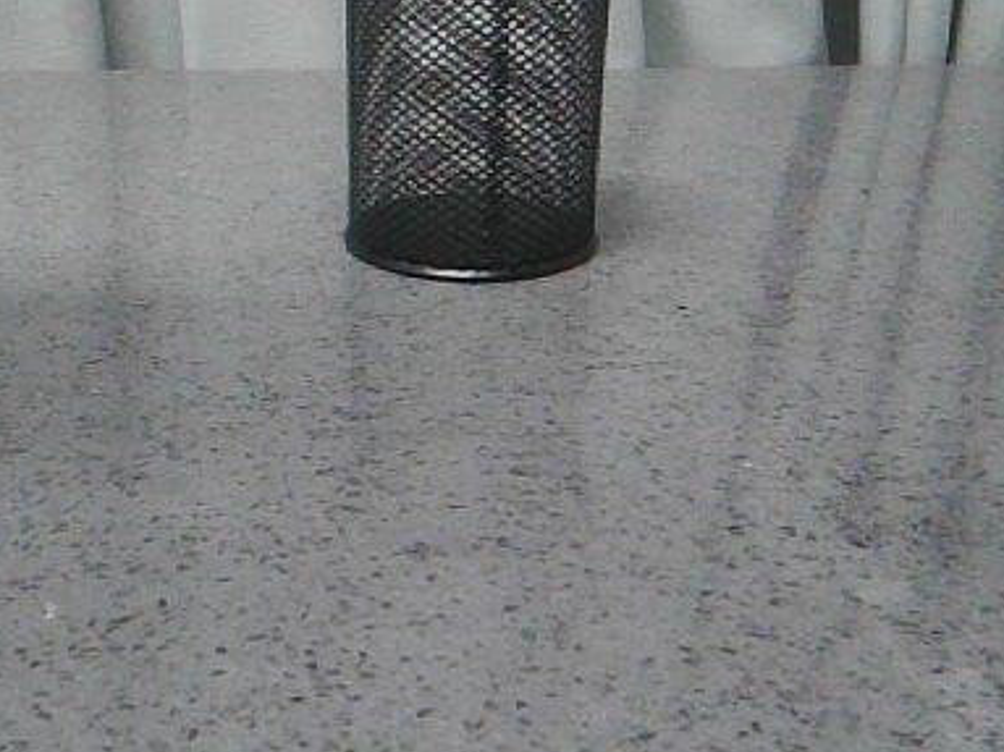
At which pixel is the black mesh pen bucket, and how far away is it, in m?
(488, 171), 0.371 m
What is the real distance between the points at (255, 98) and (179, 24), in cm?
6.3
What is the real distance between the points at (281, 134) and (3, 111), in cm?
14.6
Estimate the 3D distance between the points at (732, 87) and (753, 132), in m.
0.029
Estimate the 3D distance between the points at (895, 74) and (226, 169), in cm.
35.9
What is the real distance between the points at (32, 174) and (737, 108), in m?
0.389
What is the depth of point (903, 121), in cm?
69.7
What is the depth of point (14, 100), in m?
0.678
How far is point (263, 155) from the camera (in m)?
0.691
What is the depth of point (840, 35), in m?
0.792
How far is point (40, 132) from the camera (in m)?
0.681
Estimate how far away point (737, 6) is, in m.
0.699
